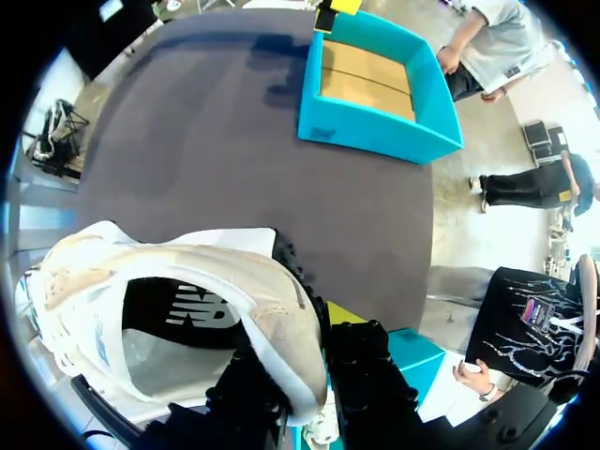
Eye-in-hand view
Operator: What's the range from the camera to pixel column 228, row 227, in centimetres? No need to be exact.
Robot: 33cm
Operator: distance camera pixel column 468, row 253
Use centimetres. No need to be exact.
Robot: 148cm
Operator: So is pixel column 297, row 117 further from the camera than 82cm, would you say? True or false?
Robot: false
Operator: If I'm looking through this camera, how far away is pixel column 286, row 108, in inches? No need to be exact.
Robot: 14in
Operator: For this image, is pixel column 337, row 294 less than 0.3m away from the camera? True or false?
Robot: false
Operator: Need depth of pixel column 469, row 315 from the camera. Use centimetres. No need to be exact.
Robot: 46cm
